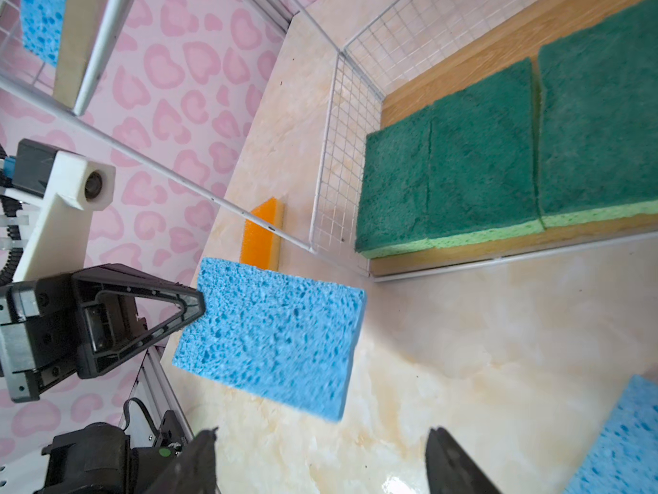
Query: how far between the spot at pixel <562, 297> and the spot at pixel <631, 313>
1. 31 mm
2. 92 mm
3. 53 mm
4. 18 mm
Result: 1
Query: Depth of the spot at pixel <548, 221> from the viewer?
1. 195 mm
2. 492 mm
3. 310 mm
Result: 1
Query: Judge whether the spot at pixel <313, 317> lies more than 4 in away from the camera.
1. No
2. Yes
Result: 2
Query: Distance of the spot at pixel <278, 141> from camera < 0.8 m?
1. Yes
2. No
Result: 1
